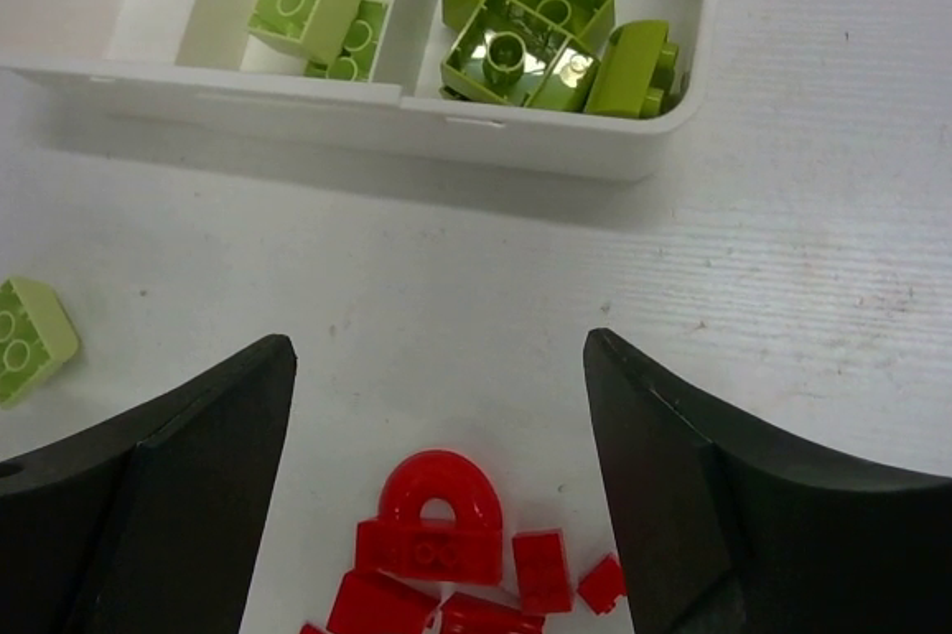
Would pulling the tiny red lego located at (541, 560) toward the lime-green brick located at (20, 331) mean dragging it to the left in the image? yes
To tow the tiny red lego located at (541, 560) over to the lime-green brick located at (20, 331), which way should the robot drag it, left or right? left
